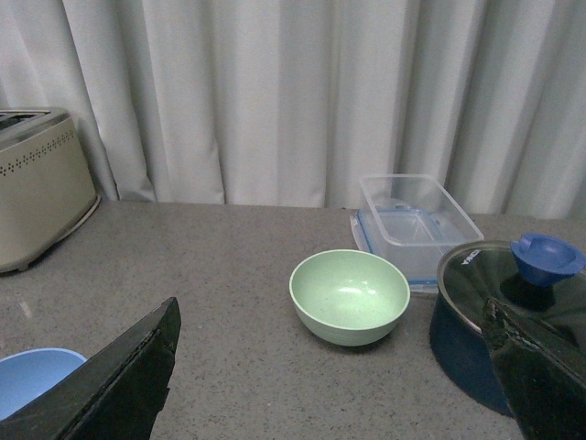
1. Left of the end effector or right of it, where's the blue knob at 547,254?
right
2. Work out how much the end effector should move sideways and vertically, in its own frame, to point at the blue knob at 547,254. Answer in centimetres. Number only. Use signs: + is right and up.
22.6, -12.1
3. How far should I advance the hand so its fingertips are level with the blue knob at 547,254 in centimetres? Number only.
20.1
